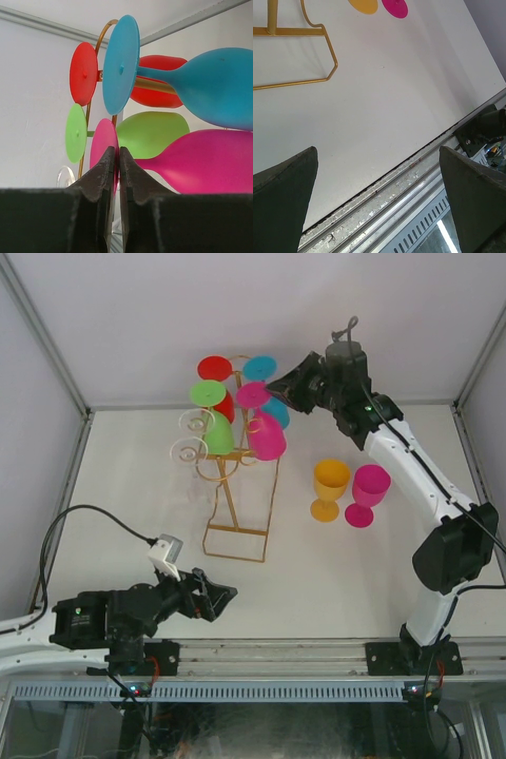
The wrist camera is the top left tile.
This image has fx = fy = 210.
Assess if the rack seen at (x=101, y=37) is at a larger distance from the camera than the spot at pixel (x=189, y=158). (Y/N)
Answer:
Y
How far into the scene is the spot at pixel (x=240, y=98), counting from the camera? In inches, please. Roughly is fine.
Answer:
about 7 in
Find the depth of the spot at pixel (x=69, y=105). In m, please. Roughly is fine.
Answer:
about 0.74 m
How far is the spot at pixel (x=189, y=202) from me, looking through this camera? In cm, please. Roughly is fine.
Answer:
about 3 cm
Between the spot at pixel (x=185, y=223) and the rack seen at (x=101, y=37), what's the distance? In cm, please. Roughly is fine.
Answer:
about 23 cm
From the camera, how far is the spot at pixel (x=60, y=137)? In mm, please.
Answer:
about 728 mm
